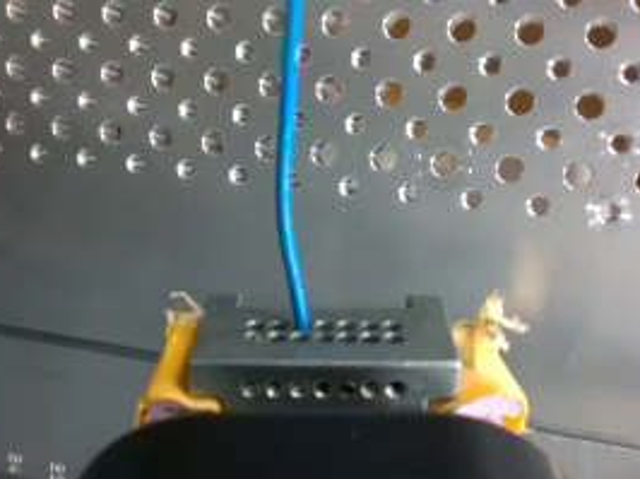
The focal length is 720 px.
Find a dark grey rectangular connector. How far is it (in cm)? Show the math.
Location: (374, 362)
Opposite edges: (193, 353), (453, 353)
Span in the image = 453 − 193 = 260 px
Real span ≈ 4.1 cm
Depth = focal length × real span ÷ span in the image = 720 × 4.1 ÷ 260 = 11.4 cm
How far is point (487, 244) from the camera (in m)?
0.231
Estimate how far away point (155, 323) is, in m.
0.273
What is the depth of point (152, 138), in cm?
26.3
